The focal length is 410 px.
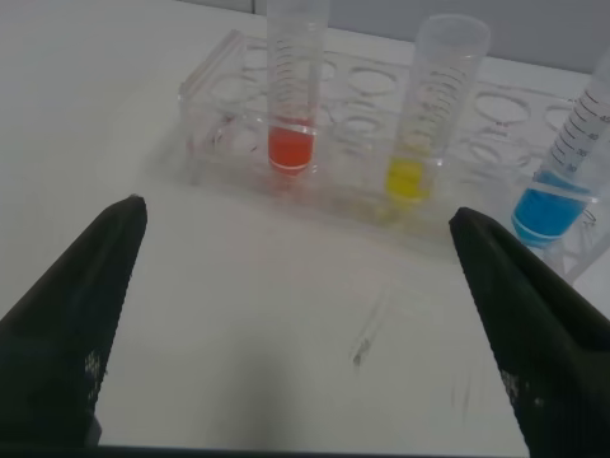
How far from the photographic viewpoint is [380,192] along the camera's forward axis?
0.931 feet

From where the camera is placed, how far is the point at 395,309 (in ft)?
0.771

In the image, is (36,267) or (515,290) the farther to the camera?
(36,267)

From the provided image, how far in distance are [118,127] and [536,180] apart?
0.960ft

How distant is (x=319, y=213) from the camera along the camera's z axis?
0.901ft

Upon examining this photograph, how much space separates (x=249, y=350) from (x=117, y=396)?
69mm

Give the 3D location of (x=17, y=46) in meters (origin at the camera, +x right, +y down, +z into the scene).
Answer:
(-0.296, -0.188, 0.396)

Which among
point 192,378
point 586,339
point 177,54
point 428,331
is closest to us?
point 586,339

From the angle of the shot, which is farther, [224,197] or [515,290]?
[224,197]

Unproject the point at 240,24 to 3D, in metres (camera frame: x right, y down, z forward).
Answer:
(-0.070, -0.220, 0.441)

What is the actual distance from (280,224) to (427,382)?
125 mm

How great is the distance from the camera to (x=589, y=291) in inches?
9.94

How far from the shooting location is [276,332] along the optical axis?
0.724 feet

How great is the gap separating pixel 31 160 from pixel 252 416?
0.820ft

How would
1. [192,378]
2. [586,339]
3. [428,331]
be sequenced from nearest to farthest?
[586,339], [192,378], [428,331]

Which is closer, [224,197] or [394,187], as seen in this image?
[394,187]

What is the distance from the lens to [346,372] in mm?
210

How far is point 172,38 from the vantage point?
1.371 ft

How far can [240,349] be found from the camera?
0.698 feet

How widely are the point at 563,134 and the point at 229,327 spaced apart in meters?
0.188

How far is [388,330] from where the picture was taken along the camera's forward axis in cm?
22.7

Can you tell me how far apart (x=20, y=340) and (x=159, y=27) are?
448mm

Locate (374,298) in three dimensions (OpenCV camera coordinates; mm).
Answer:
(39, 39, 239)
